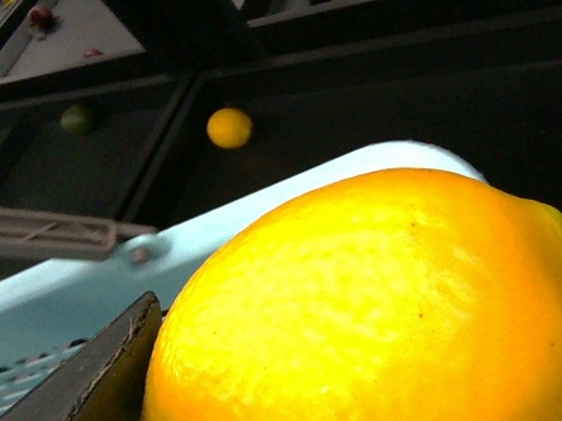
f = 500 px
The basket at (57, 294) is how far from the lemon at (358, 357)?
I'd say 17.0 cm.

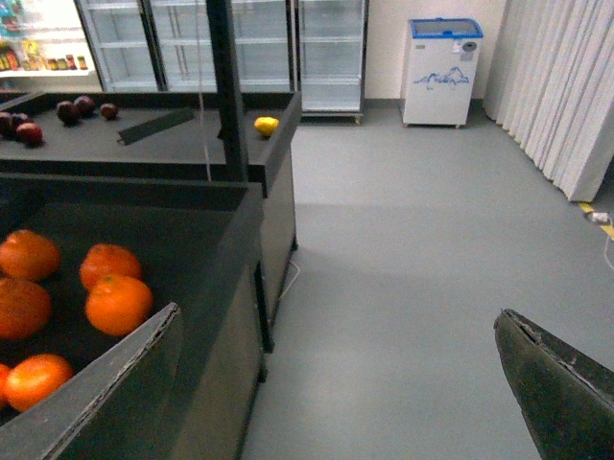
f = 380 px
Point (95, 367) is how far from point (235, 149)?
I'd say 88.5 cm.

